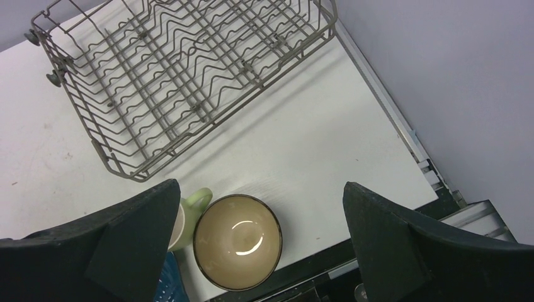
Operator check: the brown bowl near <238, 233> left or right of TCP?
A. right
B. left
B
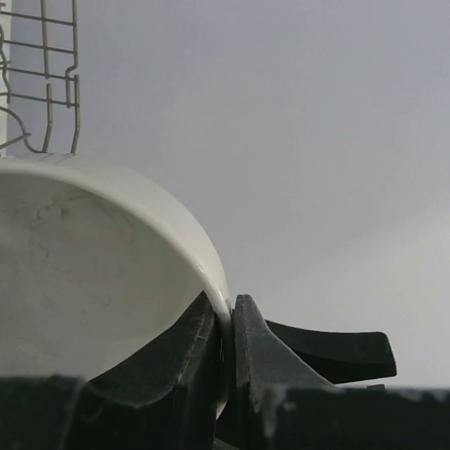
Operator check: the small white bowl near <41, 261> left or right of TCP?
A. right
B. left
B
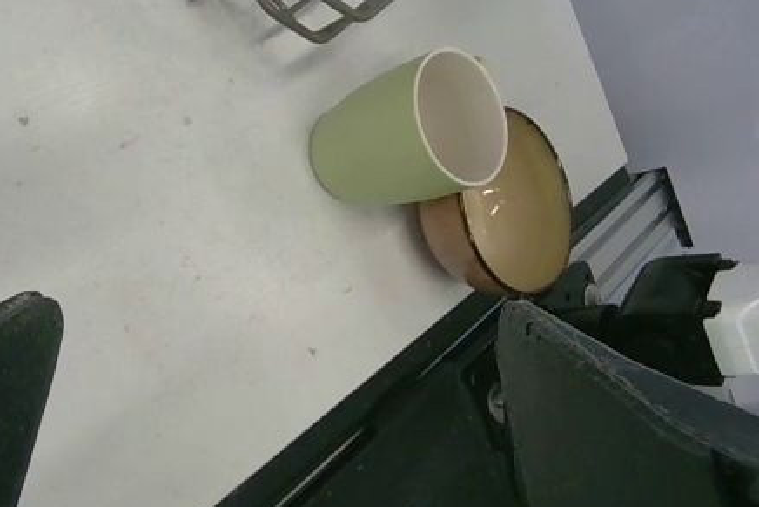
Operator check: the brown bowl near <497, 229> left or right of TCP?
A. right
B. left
A
